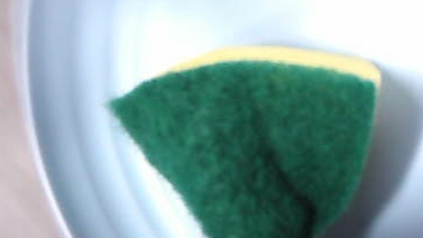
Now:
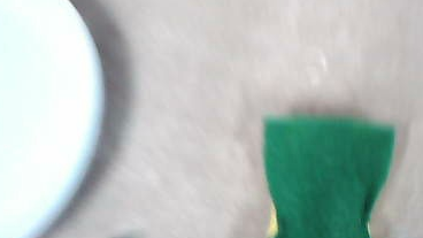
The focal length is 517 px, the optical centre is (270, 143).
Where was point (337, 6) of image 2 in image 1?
out of view
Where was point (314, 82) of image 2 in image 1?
out of view
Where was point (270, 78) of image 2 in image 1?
out of view
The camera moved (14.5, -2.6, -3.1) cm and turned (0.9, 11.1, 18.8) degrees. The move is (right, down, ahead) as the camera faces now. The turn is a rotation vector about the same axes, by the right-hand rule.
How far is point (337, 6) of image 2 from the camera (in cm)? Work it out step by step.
Same point in image 1: out of view, so can't triangulate
Depth by eye ≈ 30.7 cm
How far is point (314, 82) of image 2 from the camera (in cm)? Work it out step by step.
Same point in image 1: out of view, so can't triangulate
Depth by eye ≈ 29.8 cm
